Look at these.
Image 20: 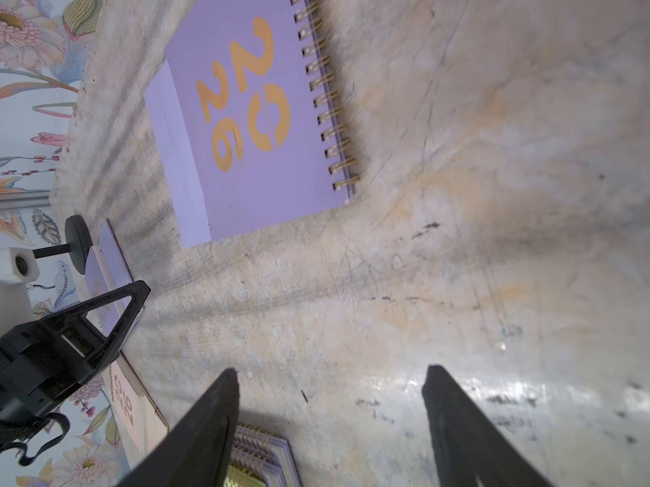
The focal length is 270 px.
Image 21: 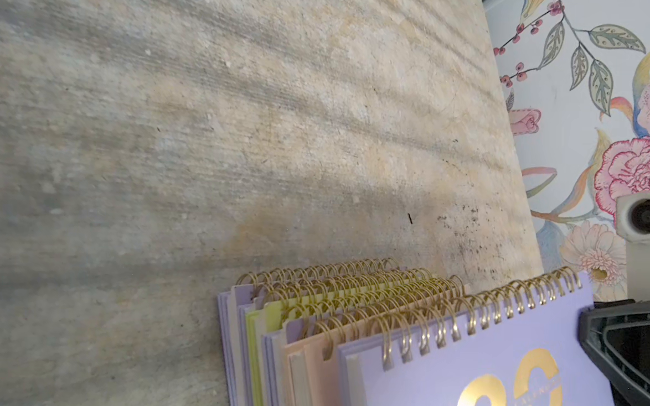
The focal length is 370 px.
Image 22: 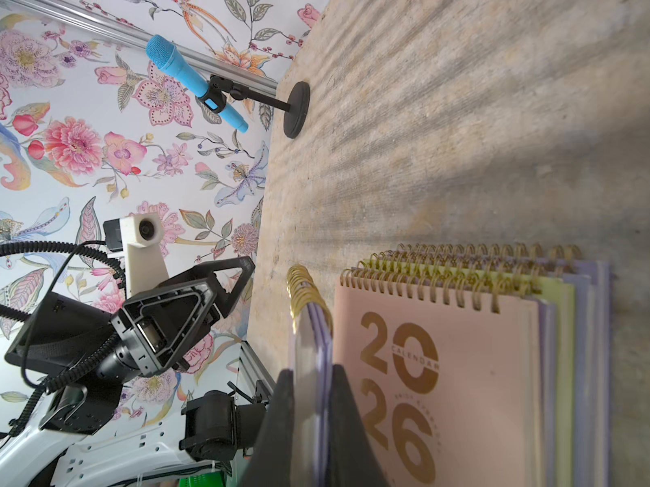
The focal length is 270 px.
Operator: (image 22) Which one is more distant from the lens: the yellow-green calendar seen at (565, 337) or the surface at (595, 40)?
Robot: surface at (595, 40)
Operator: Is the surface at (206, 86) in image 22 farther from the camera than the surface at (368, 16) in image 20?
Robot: yes
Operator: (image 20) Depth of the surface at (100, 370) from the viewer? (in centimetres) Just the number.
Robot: 26.6
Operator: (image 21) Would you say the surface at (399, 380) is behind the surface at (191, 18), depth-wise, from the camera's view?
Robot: no
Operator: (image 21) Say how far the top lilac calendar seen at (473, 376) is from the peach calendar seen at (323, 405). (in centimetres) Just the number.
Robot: 6.1
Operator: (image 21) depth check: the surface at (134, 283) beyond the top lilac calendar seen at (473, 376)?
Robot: yes
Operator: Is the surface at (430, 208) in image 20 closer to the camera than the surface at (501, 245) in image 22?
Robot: yes
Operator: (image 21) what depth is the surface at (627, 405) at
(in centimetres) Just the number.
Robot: 18.7
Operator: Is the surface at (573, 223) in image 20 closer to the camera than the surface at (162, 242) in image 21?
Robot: yes
